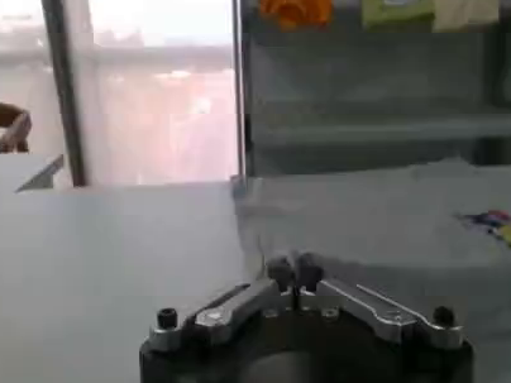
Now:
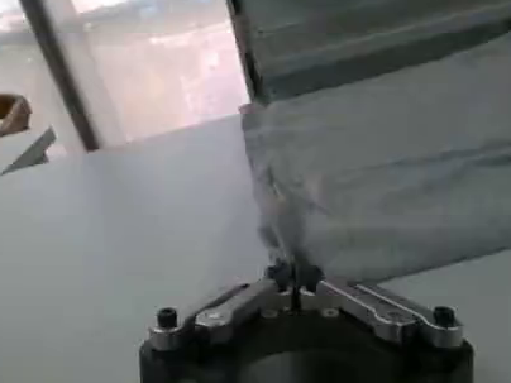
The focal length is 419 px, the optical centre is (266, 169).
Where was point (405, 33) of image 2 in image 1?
[385, 132]
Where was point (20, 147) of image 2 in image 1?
[33, 168]
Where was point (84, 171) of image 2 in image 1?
[91, 203]
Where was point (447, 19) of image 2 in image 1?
[422, 128]
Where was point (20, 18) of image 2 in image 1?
[43, 40]
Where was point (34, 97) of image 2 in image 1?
[35, 113]
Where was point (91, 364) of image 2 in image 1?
[104, 360]
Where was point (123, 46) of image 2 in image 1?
[131, 85]
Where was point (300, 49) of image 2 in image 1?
[292, 126]
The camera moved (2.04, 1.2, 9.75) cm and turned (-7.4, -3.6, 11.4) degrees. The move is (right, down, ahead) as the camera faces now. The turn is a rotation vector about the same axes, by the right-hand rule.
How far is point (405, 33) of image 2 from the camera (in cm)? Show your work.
Match in image 1: (385, 132)
Lens distortion: small
Corrected for the turn = (385, 132) rotated by (7.4, 3.6, -11.4) degrees = (401, 49)
Shift in y = 49 - 33 = 16 px
Pixels from centre = 49 - 169 = -120 px
Depth = (focal length * move down - pixels from centre * move ahead) / shift = (419 * 1.2 - (-120) * 9.75) / 16 = (502.8 - (-1170)) / 16 = 1672.8 / 16 = 104.5 cm
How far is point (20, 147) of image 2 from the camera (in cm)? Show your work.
Match in image 1: (33, 168)
Lens distortion: small
Corrected for the turn = (33, 168) rotated by (7.4, 3.6, -11.4) degrees = (65, 157)
Shift in x = 65 - 20 = 45 px
Pixels from centre = 65 - 266 = -201 px
Depth = (focal length * move right - pixels from centre * move ahead) / shift = (419 * 2.04 - (-201) * 9.75) / 45 = (854.76 - (-1959.75)) / 45 = 2814.51 / 45 = 62.5 cm
